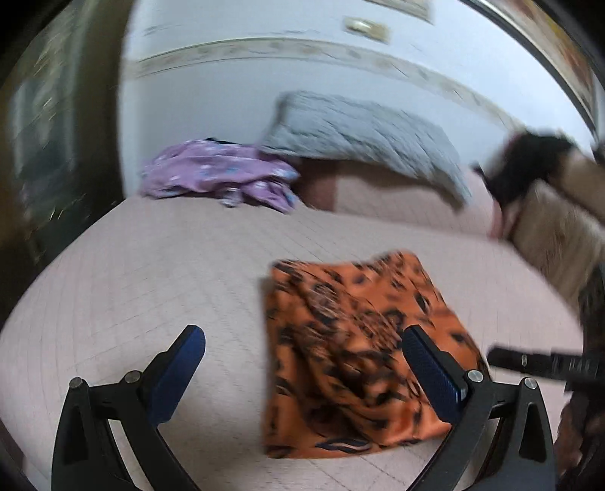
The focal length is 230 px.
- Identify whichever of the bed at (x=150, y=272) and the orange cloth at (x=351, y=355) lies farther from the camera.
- the bed
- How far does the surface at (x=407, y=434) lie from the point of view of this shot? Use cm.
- 11.3 centimetres
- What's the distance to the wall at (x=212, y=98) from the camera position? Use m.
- 0.756 metres
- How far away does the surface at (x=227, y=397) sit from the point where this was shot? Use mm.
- 175 millimetres
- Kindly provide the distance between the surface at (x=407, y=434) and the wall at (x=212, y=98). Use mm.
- 1073 millimetres
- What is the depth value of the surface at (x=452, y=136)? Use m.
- 0.800 metres
